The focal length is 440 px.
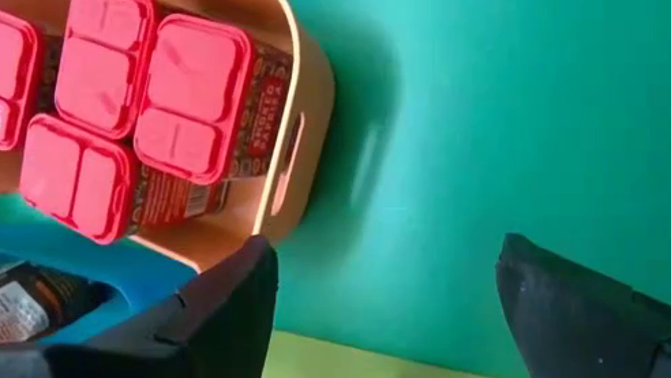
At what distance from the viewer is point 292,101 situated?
0.17 meters

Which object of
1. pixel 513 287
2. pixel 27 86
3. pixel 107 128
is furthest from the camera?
pixel 27 86

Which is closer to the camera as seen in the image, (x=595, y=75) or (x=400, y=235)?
(x=595, y=75)

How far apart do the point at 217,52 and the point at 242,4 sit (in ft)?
0.16

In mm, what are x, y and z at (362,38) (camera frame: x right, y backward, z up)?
(15, -243, 83)

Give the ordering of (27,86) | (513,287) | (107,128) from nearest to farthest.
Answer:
(513,287), (107,128), (27,86)

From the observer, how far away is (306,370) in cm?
22.8

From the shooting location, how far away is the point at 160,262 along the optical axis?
0.951 feet

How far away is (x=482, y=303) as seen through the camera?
0.23 meters

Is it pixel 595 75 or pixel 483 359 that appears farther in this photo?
pixel 483 359

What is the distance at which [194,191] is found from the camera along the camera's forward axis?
245 mm

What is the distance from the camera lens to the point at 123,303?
1.044 feet

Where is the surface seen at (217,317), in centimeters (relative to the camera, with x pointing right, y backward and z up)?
(-1.8, -6.9, -2.0)

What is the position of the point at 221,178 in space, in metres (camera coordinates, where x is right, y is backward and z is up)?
(-0.048, -0.187, 0.005)

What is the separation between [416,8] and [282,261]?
6.44 inches

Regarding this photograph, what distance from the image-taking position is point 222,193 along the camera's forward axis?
271mm

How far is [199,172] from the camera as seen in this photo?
0.18m

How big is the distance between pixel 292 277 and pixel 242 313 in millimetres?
194

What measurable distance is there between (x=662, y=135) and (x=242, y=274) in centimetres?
20.9

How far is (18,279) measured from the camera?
11.16 inches

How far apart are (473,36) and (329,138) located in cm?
9.5

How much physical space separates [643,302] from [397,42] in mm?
194
